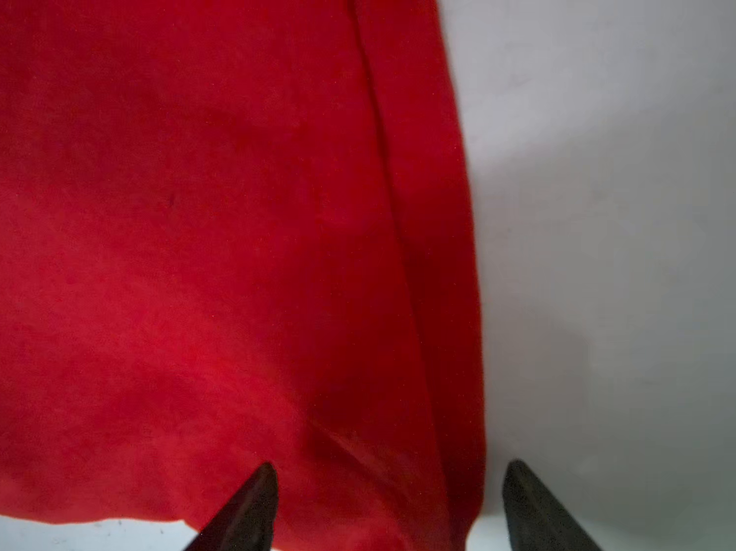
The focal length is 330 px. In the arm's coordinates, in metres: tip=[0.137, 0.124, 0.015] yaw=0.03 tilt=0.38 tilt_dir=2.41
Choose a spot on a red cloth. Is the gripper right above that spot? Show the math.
Red cloth: pixel (202, 295)
Spot straight below the gripper: (388, 478)
Offset right in the image: about -0.053 m
Offset up in the image: about 0.048 m
Image right, in the arm's axes = (cos(yaw), sin(yaw)) = (cos(0.03), sin(0.03)) = (1.000, 0.030)
Image up, in the arm's axes = (-sin(yaw), cos(yaw)) = (-0.030, 1.000)
Move = offset right * image right + offset up * image up = -0.053 * (1.000, 0.030) + 0.048 * (-0.030, 1.000) = (-0.054, 0.046) m
New position = tip + move = (0.137, 0.124) + (-0.054, 0.046) = (0.083, 0.170) m
Distance to move = sqrt((-0.054)^2 + 0.046^2) = 0.071 m
Lined up (within 0.02 m)? 0.071 >= 0.02, so no
